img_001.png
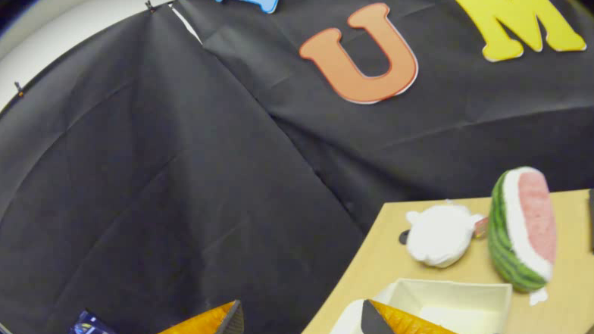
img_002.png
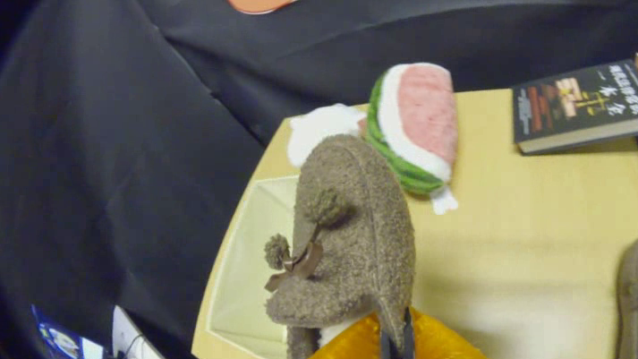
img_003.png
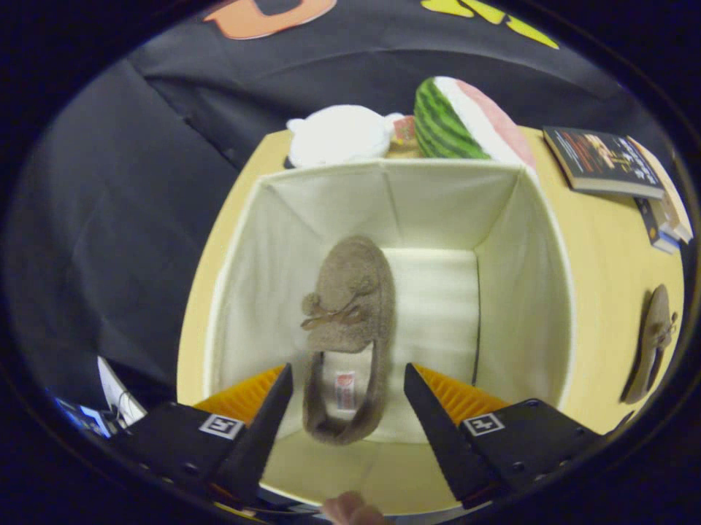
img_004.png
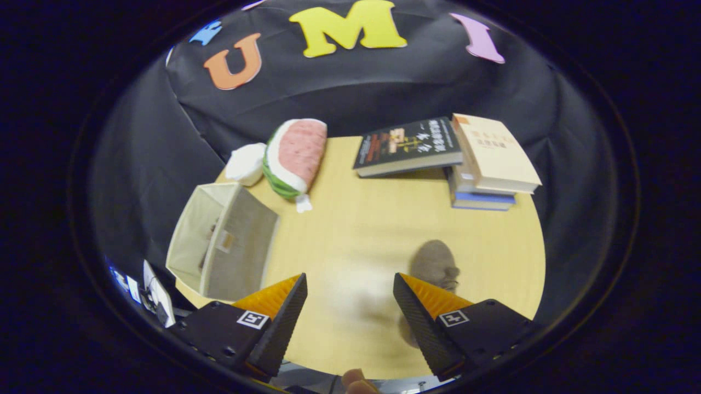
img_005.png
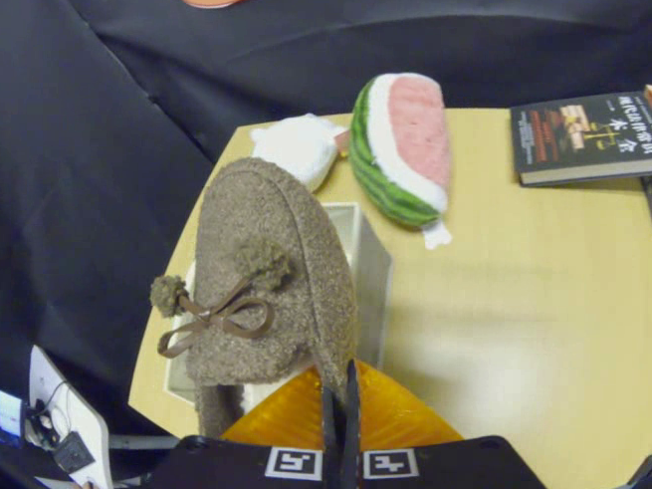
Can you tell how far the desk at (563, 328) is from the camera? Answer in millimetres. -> I'd estimate 302 mm.
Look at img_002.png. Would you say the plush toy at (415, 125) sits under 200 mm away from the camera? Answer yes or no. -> no
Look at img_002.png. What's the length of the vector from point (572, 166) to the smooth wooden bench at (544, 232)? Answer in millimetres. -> About 145 mm, straight-line.
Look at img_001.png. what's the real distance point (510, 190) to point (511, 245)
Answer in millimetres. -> I get 129 mm.
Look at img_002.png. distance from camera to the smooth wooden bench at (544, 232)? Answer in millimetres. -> 299 mm from the camera.
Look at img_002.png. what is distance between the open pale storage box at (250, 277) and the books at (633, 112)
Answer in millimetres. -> Somewhere around 638 mm.
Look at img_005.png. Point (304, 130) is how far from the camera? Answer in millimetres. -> Its depth is about 502 mm.
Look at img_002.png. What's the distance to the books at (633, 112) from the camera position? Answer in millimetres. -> 207 mm or so.
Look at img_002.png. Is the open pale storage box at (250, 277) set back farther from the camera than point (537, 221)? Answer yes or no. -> yes
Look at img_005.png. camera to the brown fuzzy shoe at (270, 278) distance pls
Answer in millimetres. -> 140 mm or so.
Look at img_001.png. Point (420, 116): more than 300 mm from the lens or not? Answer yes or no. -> yes
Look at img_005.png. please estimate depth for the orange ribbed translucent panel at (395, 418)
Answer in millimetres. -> The orange ribbed translucent panel at (395, 418) sits about 92 mm away.
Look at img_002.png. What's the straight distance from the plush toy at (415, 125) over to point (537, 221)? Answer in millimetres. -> 244 mm
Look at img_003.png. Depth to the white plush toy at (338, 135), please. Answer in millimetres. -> Approximately 263 mm.
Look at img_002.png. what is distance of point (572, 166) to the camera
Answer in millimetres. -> I'd estimate 322 mm.
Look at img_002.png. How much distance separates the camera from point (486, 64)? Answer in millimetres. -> That's 562 mm.
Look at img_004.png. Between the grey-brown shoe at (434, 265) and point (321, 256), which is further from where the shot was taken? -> Farther: point (321, 256)
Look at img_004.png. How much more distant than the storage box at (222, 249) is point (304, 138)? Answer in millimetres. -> Point (304, 138) is 204 mm farther back.
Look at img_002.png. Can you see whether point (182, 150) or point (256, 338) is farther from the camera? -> Point (182, 150) is the farther one.
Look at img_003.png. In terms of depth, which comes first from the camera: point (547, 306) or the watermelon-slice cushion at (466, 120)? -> Point (547, 306) is nearer.
